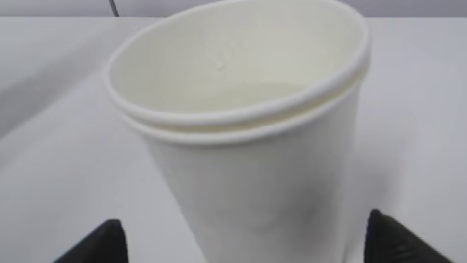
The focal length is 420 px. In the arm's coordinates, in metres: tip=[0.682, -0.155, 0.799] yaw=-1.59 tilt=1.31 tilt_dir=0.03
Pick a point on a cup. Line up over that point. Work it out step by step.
Cup: pixel (248, 177)
Where the gripper would land: (245, 241)
Gap right in the image ≈ 0.004 m
Gap up in the image ≈ 0.002 m
Image right, in the arm's axes = (cos(yaw), sin(yaw)) = (cos(-1.59), sin(-1.59)) = (-0.019, -1.000)
Image up, in the arm's axes = (-sin(yaw), cos(yaw)) = (1.000, -0.019)
Move = gap right · image right + gap up · image up = 0.004 · (-0.019, -1.000) + 0.002 · (1.000, -0.019) = (0.002, -0.004) m
New position = tip + move = (0.682, -0.155) + (0.002, -0.004) = (0.684, -0.159) m
Distance to move = √(0.002² + (-0.004)²) = 0.004 m
Lined up before the move (within 0.02 m)? 0.004 < 0.02, so yes
